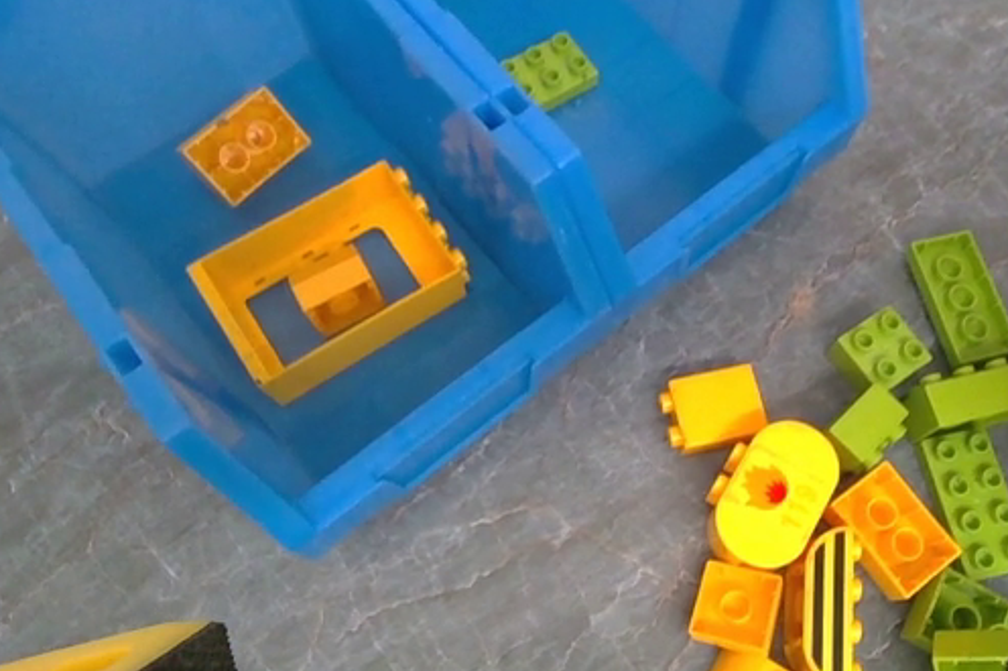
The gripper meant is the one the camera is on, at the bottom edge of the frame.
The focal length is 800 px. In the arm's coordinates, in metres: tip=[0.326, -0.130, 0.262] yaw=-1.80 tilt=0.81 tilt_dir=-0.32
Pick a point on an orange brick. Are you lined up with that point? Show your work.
Orange brick: pixel (907, 541)
Going straight down, the gripper lands at: (568, 663)
Offset right in the image: about 0.140 m
Offset up in the image: about 0.047 m
Image right, in the arm's axes = (cos(yaw), sin(yaw)) = (cos(-1.80), sin(-1.80)) = (-0.227, -0.974)
Image up, in the arm's axes = (-sin(yaw), cos(yaw)) = (0.974, -0.227)
Move = offset right * image right + offset up * image up = 0.140 * (-0.227, -0.974) + 0.047 * (0.974, -0.227) = (0.014, -0.147) m
Target = tip + move = (0.326, -0.130) + (0.014, -0.147) = (0.340, -0.277) m
Distance to move = sqrt(0.014^2 + (-0.147)^2) = 0.148 m
Lined up (within 0.02 m)? 0.148 >= 0.02, so no
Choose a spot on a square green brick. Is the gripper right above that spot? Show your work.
Square green brick: pixel (878, 352)
Going straight down, the gripper lands at: (568, 663)
Offset right in the image: about 0.138 m
Offset up in the image: about 0.132 m
Image right, in the arm's axes = (cos(yaw), sin(yaw)) = (cos(-1.80), sin(-1.80)) = (-0.227, -0.974)
Image up, in the arm's axes = (-sin(yaw), cos(yaw)) = (0.974, -0.227)
Move = offset right * image right + offset up * image up = 0.138 * (-0.227, -0.974) + 0.132 * (0.974, -0.227) = (0.097, -0.164) m
Target = tip + move = (0.326, -0.130) + (0.097, -0.164) = (0.423, -0.294) m
Distance to move = sqrt(0.097^2 + (-0.164)^2) = 0.191 m
Lined up (within 0.02 m)? 0.191 >= 0.02, so no
